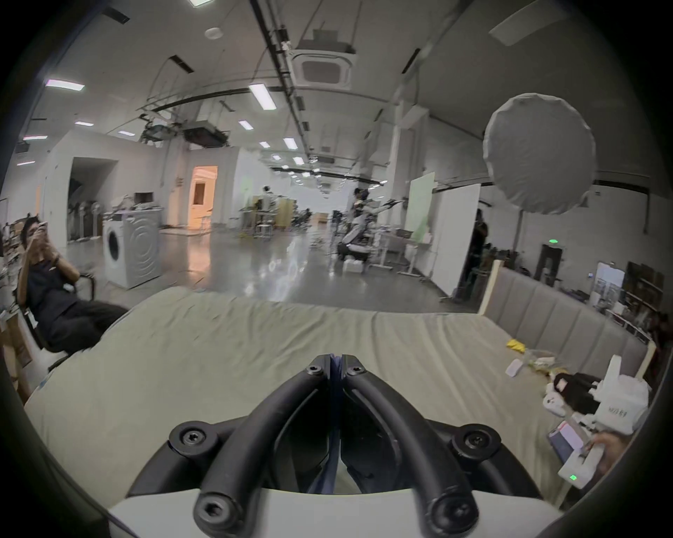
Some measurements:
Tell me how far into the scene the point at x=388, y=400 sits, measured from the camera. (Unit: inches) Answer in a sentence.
Seen from the camera, the point at x=388, y=400 lies at a depth of 2.5 inches.

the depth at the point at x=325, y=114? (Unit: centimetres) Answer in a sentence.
Relative to the camera, the point at x=325, y=114 sits at a depth of 550.9 centimetres.

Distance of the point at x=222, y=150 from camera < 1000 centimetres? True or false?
true

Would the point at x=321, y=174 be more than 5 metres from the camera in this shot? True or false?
true

